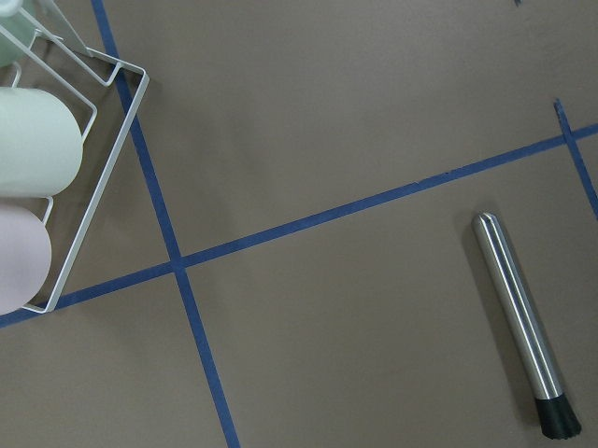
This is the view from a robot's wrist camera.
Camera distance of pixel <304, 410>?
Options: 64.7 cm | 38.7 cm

38.7 cm

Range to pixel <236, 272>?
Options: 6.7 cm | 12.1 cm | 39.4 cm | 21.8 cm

39.4 cm

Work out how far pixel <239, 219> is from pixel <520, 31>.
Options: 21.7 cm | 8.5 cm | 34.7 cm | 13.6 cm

34.7 cm

